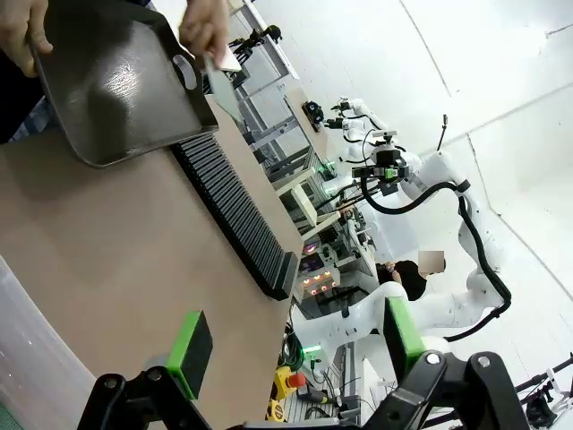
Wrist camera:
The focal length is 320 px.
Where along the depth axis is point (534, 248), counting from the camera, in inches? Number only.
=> 124.1
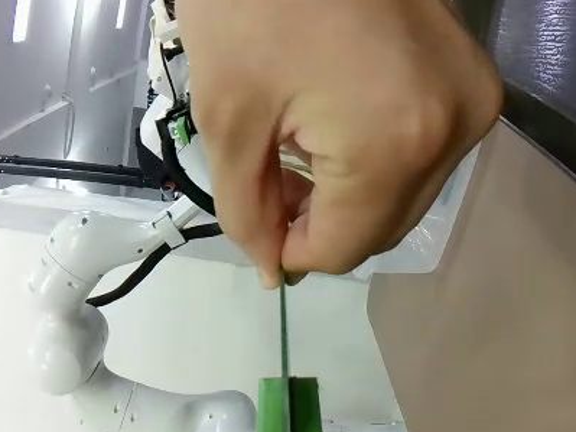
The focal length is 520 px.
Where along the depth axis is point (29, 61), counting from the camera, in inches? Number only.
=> 115.3
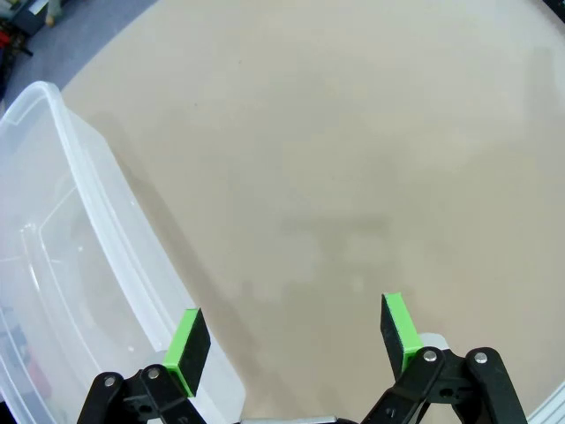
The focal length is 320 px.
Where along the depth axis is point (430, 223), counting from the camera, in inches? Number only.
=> 9.3
